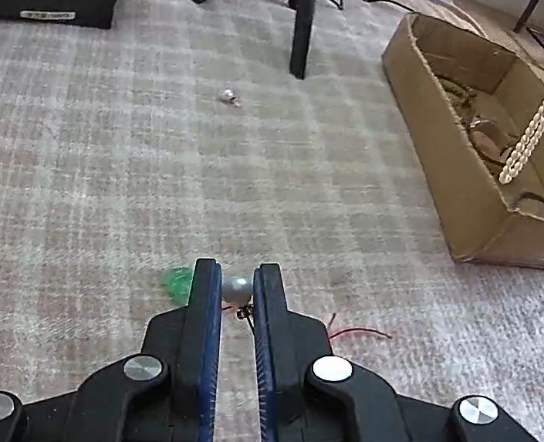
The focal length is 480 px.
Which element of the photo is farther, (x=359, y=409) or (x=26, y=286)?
(x=26, y=286)

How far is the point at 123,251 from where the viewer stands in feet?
0.81

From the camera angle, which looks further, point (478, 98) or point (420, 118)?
point (478, 98)

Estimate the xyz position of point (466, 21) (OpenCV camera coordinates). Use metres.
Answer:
(0.324, -0.312, 0.680)

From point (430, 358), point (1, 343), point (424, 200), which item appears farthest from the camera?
point (424, 200)

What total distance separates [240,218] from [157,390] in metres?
0.21

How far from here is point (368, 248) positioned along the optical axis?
0.998 feet

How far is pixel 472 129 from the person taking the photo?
0.41 m

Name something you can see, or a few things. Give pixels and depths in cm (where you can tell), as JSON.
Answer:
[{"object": "open cardboard box", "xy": [533, 236], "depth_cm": 29.3}, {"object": "black tripod", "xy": [302, 1], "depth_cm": 38.4}, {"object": "small pearl earring", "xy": [238, 288], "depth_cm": 12.0}, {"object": "green pendant", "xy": [178, 282]}]

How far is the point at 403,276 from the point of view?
30.0 cm

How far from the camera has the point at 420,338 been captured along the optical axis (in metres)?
0.27

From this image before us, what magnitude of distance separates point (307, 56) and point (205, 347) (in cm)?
37.5

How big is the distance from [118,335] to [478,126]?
1.163 ft

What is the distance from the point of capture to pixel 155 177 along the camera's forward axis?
0.28 m

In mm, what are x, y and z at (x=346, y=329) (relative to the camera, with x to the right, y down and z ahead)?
(42, 61, 260)

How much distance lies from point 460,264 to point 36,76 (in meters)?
0.33

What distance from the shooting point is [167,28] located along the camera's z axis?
38.5 cm

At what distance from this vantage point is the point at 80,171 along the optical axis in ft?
0.88
